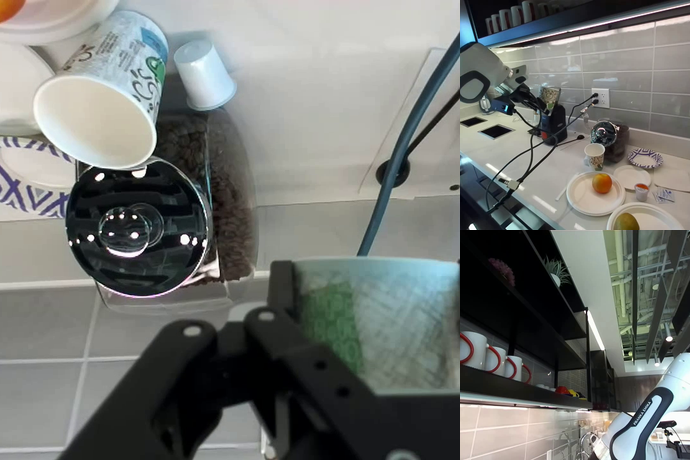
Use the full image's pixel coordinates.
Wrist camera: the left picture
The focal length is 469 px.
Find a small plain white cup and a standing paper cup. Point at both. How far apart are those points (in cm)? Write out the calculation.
Small plain white cup: at (204, 73), depth ≈ 41.2 cm
Standing paper cup: at (102, 95), depth ≈ 34.2 cm
Difference in the image plane ≈ 7.3 cm
Depth difference = 41.2 - 34.2 = 7.0 cm
Straight-line distance = √(difference in the image plane² + depth difference²) = √(7.3² + 7.0²) = 10.1 cm
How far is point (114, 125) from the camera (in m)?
0.364
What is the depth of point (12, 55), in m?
0.428
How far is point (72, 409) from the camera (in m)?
0.560
